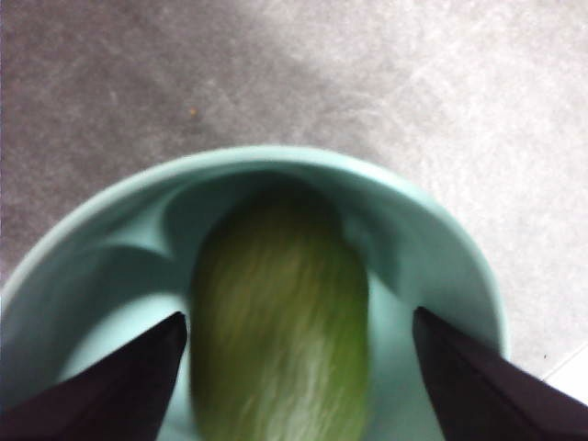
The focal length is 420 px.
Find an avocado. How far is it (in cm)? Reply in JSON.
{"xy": [280, 322], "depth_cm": 9.7}
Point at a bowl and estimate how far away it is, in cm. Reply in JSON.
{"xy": [413, 221], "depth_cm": 12.5}
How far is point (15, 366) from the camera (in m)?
0.10
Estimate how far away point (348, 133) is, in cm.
14.2
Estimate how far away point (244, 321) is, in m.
0.10
